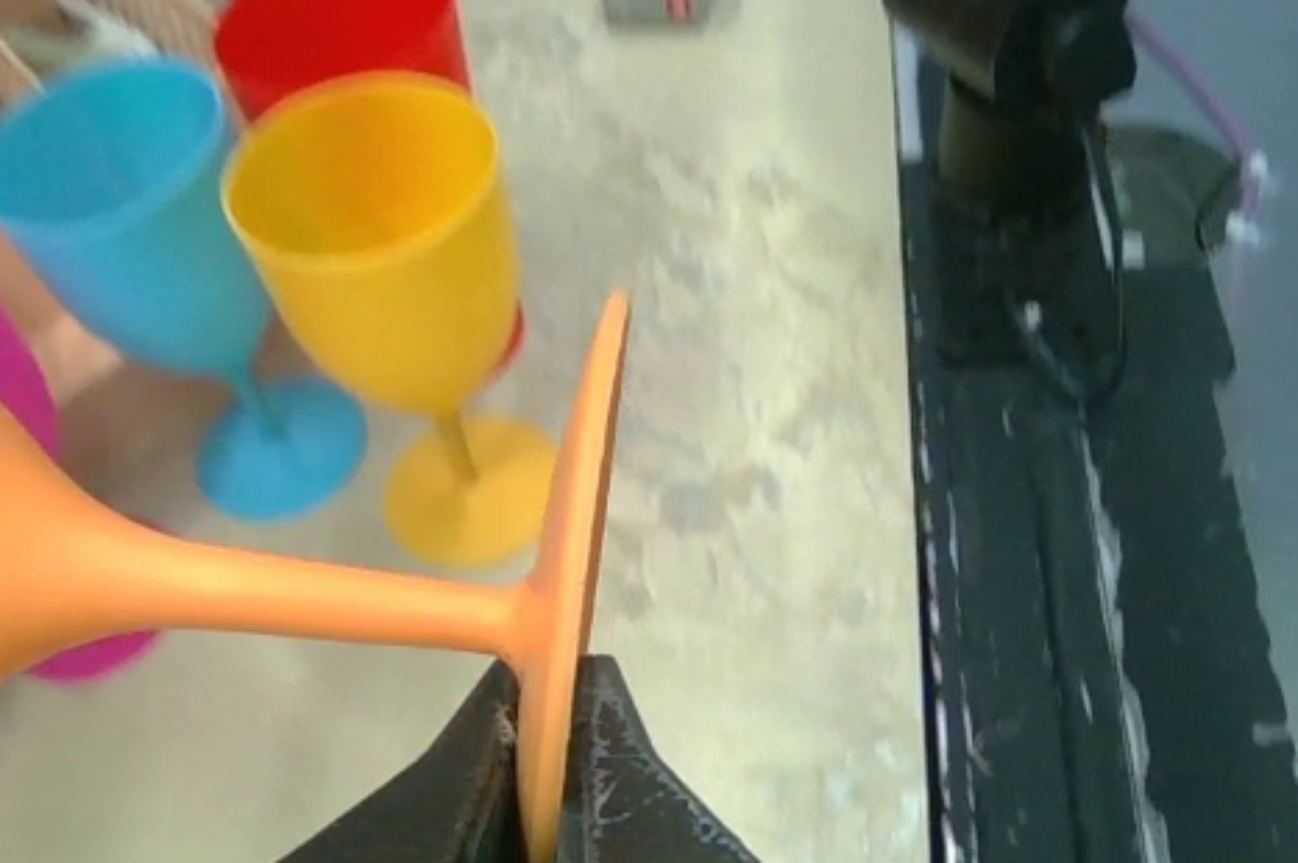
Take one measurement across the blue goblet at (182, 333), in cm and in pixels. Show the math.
Real span ~ 18.3 cm
Endpoints: (68, 73), (264, 519)
Span in the image = sqrt((264 - 68)**2 + (519 - 73)**2) = 487 px
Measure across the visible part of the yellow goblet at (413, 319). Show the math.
Real span ~ 6.8 cm
Endpoints: (320, 366), (517, 268)
Span in the image = sqrt((517 - 320)**2 + (366 - 268)**2) = 220 px
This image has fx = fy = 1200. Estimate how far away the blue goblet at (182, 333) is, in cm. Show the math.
Distance from the camera = focal length * real span / span in the image = 1200 * 18.3 / 487 = 45.1 cm
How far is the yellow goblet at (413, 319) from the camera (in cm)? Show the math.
Distance from the camera = focal length * real span / span in the image = 1200 * 6.8 / 220 = 37.1 cm
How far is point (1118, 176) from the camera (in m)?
0.53
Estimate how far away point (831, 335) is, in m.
0.51
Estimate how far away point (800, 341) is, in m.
0.51
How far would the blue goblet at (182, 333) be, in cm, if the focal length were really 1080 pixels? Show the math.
Distance from the camera = focal length * real span / span in the image = 1080 * 18.3 / 487 = 40.6 cm
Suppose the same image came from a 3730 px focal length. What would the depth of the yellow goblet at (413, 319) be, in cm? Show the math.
Distance from the camera = focal length * real span / span in the image = 3730 * 6.8 / 220 = 115.3 cm
